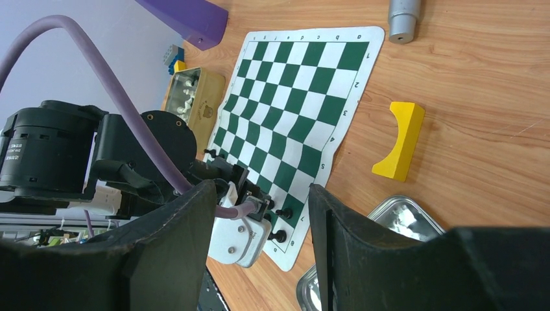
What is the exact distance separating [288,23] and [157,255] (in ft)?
1.576

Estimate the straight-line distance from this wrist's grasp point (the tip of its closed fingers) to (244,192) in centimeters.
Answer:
14.2

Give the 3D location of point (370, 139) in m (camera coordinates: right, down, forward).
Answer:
(0.111, -0.016, 0.317)

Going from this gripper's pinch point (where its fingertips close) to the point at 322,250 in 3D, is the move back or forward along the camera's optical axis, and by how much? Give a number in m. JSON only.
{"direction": "back", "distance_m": 0.047}

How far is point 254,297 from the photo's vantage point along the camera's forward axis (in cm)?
40.7

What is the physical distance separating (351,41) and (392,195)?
21.0 centimetres

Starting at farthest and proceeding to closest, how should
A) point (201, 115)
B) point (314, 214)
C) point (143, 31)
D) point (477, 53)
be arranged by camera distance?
point (143, 31)
point (201, 115)
point (477, 53)
point (314, 214)

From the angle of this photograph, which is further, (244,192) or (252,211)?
(244,192)

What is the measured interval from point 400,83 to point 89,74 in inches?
33.77

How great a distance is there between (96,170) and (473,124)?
315mm

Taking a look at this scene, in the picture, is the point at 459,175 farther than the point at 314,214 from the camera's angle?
Yes

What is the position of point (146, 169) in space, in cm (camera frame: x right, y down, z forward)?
(-9.0, 1.1, 19.9)

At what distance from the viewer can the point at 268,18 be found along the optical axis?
1.747 ft

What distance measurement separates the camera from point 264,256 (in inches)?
16.15

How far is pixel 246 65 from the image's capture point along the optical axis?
55.4 centimetres

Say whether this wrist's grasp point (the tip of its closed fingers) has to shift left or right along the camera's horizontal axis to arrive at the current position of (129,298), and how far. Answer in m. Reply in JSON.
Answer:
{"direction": "left", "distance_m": 0.026}

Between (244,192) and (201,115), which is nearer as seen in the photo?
(244,192)

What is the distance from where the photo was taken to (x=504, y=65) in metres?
0.234

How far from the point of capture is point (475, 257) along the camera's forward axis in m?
0.032

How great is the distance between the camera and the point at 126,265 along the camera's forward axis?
0.059m

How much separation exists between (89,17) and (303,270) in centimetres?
85.9

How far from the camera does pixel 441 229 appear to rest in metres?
0.241

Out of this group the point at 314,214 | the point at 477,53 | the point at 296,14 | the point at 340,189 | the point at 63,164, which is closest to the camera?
the point at 314,214

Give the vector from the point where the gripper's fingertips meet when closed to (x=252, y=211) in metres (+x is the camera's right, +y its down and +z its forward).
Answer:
(-0.011, 0.032, 0.092)

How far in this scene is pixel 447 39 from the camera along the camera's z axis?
0.273 m

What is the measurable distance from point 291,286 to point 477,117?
0.925 feet

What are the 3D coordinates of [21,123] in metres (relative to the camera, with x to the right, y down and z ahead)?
(-0.205, -0.025, 0.225)
